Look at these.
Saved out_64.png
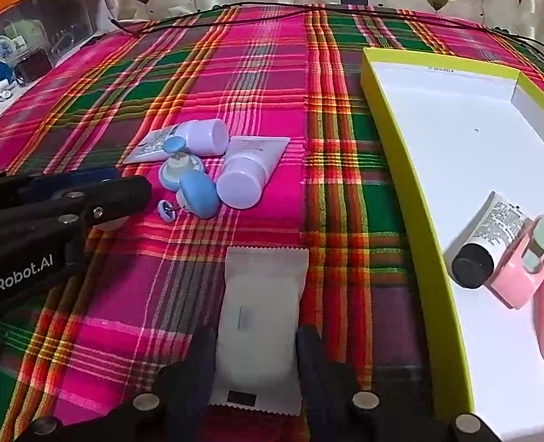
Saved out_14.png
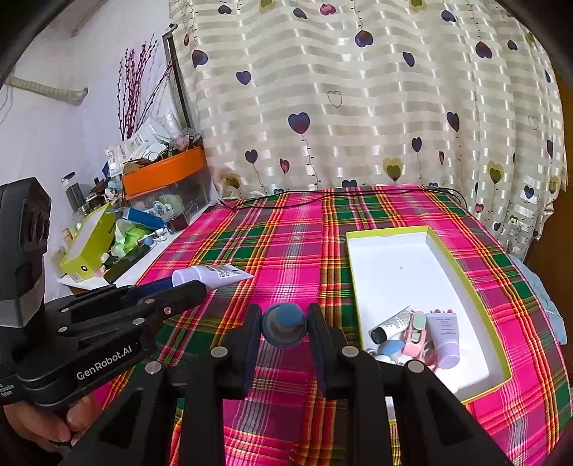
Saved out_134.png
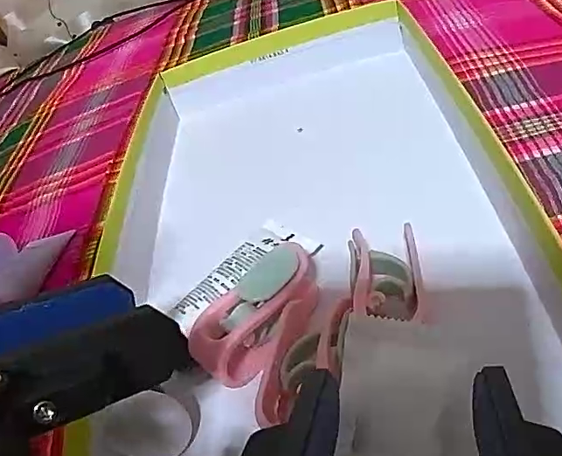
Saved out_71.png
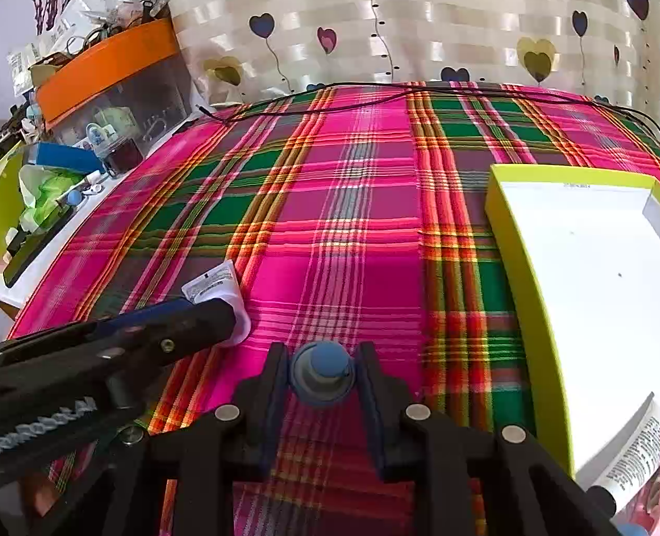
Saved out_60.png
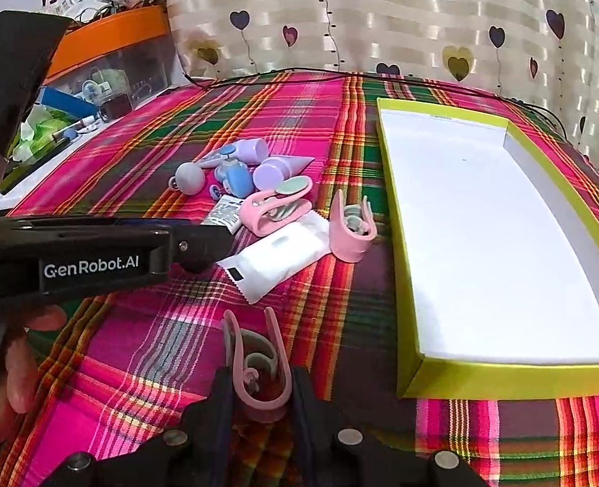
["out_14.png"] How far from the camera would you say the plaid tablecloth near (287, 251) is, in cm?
Relative to the camera, the plaid tablecloth near (287, 251) sits at a depth of 39.6 centimeters.
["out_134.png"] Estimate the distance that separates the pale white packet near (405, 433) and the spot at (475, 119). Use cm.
Taking depth into account, the pale white packet near (405, 433) and the spot at (475, 119) are 11.9 centimeters apart.
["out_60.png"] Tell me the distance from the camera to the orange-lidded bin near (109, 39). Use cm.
The orange-lidded bin near (109, 39) is at a depth of 44.6 centimeters.
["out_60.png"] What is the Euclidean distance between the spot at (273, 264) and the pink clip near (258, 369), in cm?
The Euclidean distance from the spot at (273, 264) to the pink clip near (258, 369) measures 6.3 centimeters.
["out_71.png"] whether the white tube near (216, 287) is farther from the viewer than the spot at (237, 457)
yep
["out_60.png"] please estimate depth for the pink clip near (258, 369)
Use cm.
The pink clip near (258, 369) appears at a camera distance of 12.0 centimeters.
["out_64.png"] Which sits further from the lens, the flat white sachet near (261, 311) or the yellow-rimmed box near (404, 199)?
Of the yellow-rimmed box near (404, 199) and the flat white sachet near (261, 311), the camera is farther from the yellow-rimmed box.
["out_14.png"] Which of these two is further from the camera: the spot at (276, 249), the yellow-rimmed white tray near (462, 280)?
Measured from the camera, the farther of the spot at (276, 249) and the yellow-rimmed white tray near (462, 280) is the spot at (276, 249).
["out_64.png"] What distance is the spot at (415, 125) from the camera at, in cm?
As far as I can tell, the spot at (415, 125) is 21.6 centimeters from the camera.
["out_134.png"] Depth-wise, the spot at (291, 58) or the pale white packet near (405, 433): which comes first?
Comparing the spot at (291, 58) with the pale white packet near (405, 433), the nearer to the camera is the pale white packet near (405, 433).
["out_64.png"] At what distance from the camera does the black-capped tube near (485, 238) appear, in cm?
The depth of the black-capped tube near (485, 238) is 13.1 centimeters.
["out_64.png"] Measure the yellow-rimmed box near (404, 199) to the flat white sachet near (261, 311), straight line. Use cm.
Measured in 3D, the distance from the yellow-rimmed box near (404, 199) to the flat white sachet near (261, 311) is 8.8 centimeters.
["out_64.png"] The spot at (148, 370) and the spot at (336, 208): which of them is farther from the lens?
Comparing the spot at (336, 208) and the spot at (148, 370), the more distant object is the spot at (336, 208).
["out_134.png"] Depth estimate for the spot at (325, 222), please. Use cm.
The spot at (325, 222) is at a depth of 21.9 centimeters.
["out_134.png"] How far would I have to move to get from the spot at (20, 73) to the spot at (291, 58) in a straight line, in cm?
Straight-line distance, the spot at (20, 73) to the spot at (291, 58): 47.6 centimeters.
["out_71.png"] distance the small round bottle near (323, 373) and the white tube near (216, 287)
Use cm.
The small round bottle near (323, 373) and the white tube near (216, 287) sit about 9.2 centimeters from each other.
